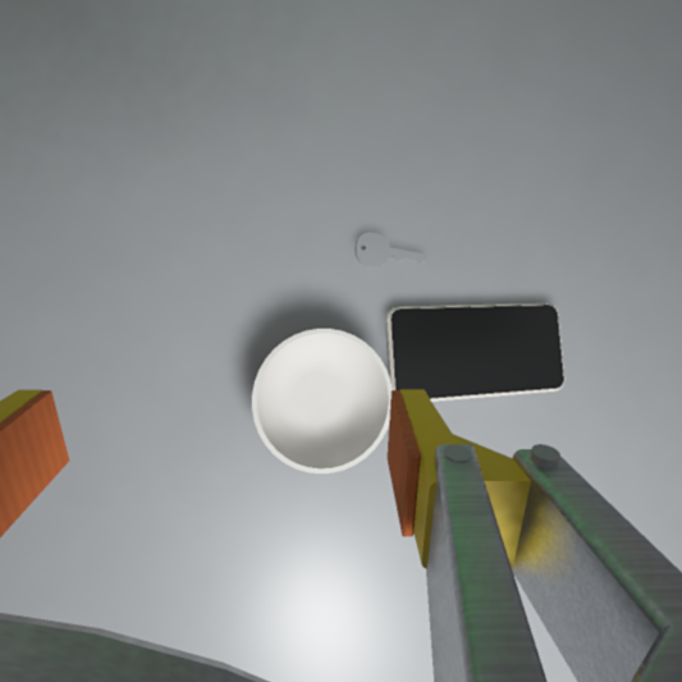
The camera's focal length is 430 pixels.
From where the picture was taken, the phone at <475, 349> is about 33 centimeters away.
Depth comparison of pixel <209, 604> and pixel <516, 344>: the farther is pixel <516, 344>.
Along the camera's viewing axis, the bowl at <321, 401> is 31 centimeters out.
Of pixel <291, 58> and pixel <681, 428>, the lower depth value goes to pixel <291, 58>.
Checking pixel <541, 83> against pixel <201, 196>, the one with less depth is pixel <201, 196>.
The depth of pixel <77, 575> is 27 centimeters.
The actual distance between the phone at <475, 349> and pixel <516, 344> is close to 4 centimeters.
